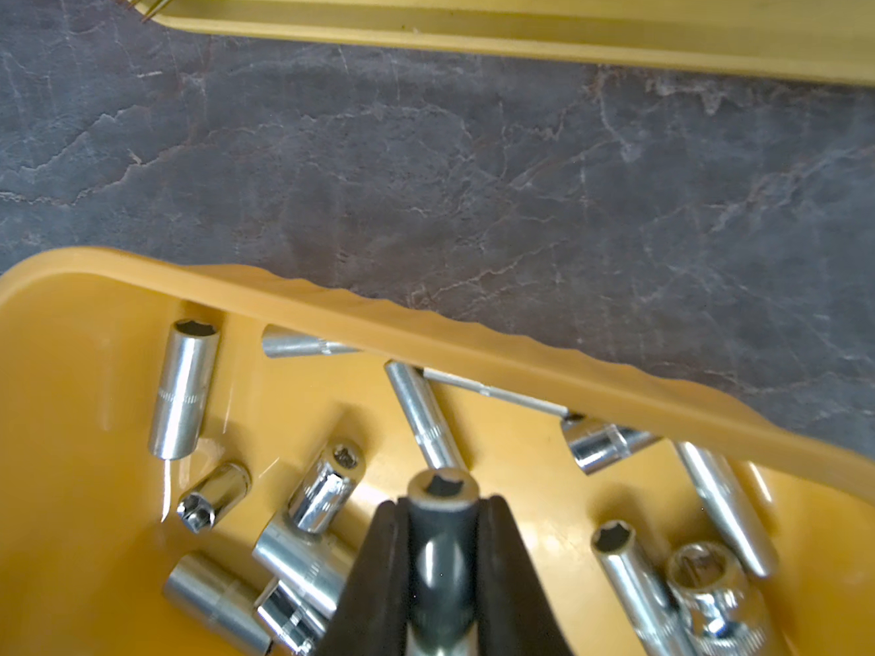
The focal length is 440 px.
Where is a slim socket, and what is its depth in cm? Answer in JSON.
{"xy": [195, 337], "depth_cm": 15.9}
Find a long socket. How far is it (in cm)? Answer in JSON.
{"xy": [653, 615], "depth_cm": 13.2}
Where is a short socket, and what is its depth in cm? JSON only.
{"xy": [209, 499], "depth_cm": 15.9}
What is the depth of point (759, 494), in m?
0.132
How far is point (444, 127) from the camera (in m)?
0.147
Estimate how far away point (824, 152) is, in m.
0.124
